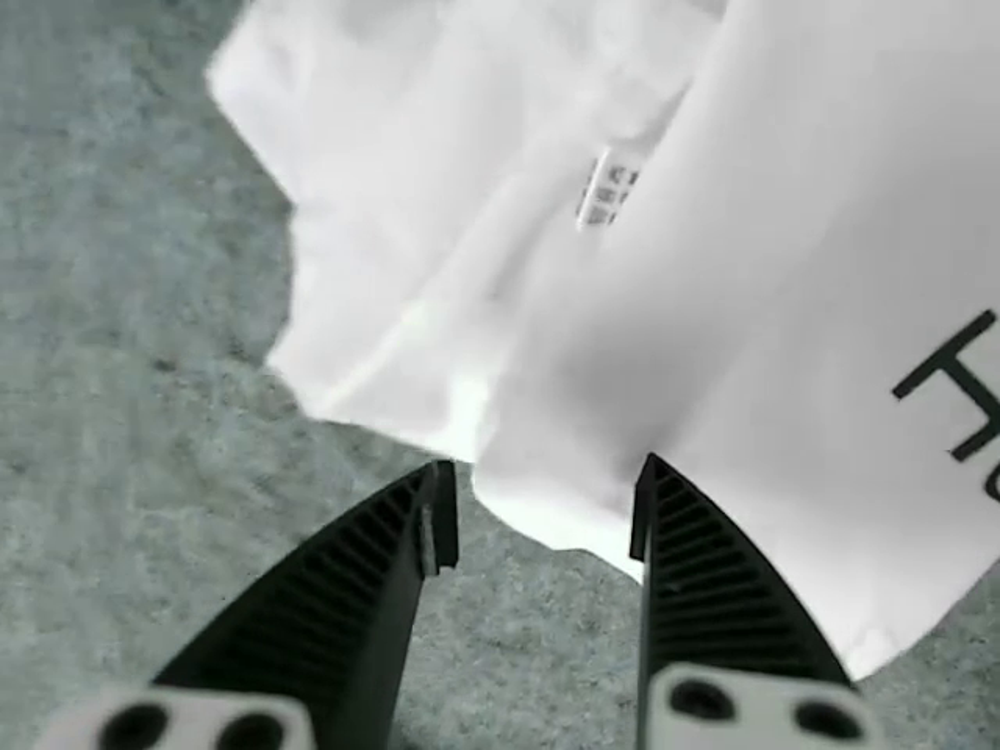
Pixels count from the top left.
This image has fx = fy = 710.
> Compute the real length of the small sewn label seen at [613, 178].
In real life, the small sewn label seen at [613, 178] is about 1.6 centimetres long.
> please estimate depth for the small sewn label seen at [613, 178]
The small sewn label seen at [613, 178] sits 14.5 centimetres from the camera.
